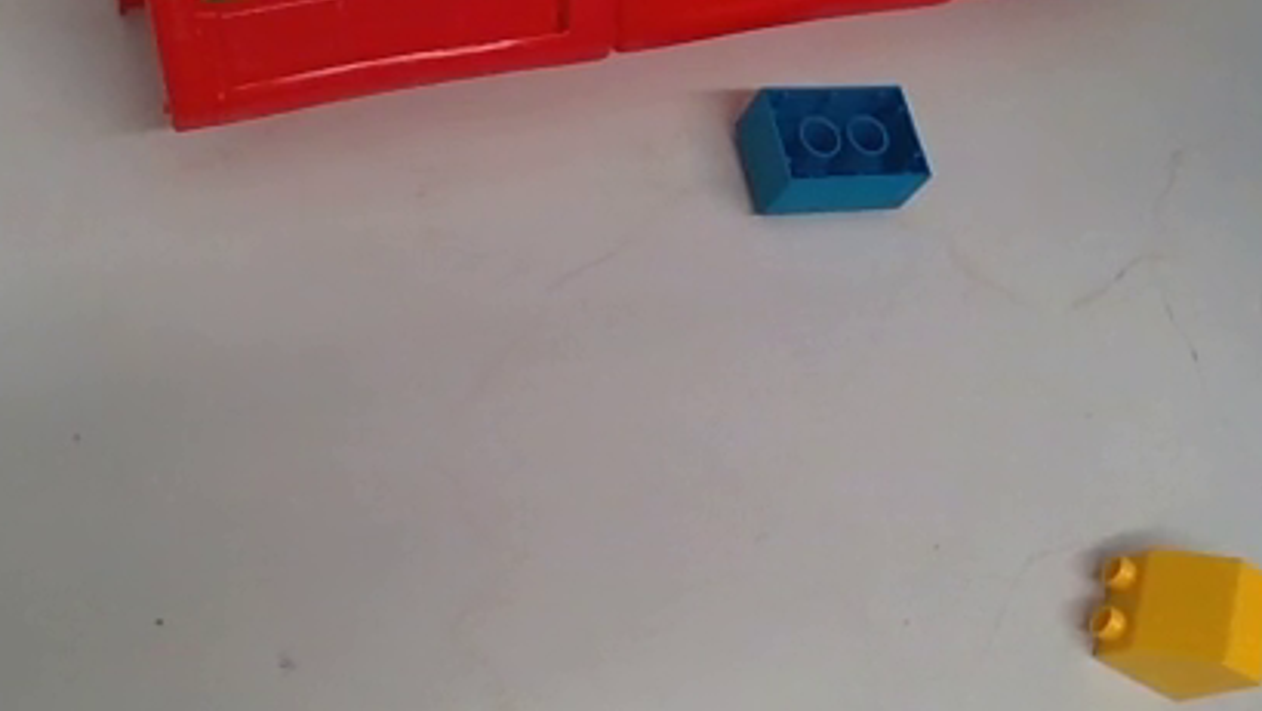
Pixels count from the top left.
Query: Length of the blue lego seen at (814, 146)? Round it. Reply in plain English.
Result: Somewhere around 2 in.
Query: Length of the straight line joining the blue lego seen at (814, 146) and the yellow lego seen at (1183, 623)? Round it. Reply in plain English.
Result: It comes to 7 in.
Query: Check whether the width of the blue lego seen at (814, 146) is under 0.78 in.
Result: no
